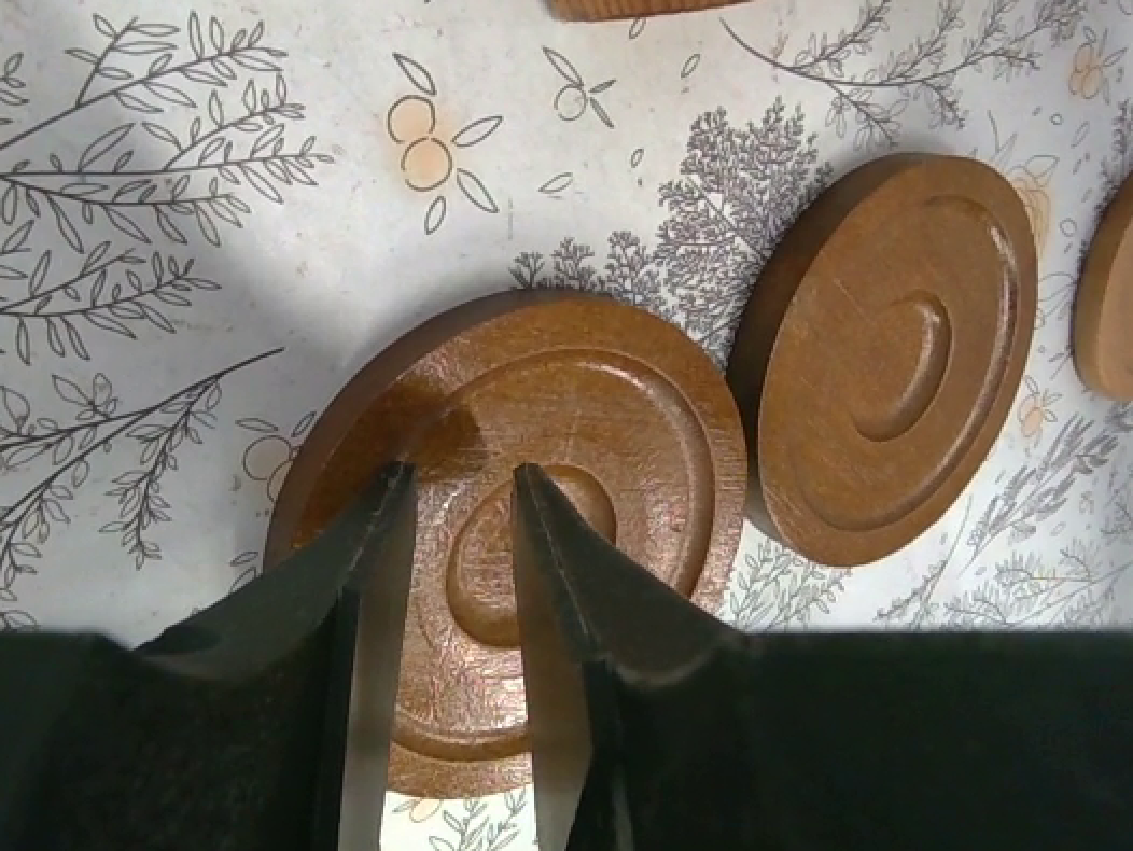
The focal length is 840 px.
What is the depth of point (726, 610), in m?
0.223
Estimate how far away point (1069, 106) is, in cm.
23.4
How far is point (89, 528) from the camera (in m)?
0.135
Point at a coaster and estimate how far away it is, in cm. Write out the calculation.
Position in the image: (888, 319)
Edges: (786, 541), (975, 163)
Span in pixels = sqrt((975 - 786)**2 + (541 - 163)**2) = 423 px
Physical span ~ 10.3 cm
Depth = focal length * physical span / span in pixels = 840 * 10.3 / 423 = 20.5 cm
